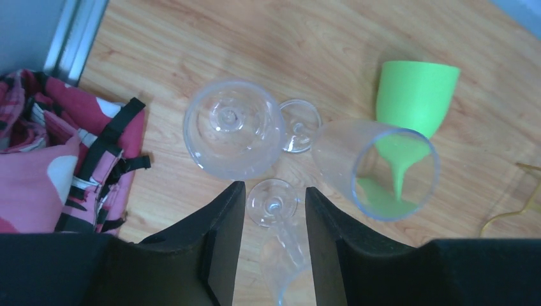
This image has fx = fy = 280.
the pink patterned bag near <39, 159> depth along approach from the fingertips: 51 mm
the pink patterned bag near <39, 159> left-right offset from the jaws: left by 188 mm
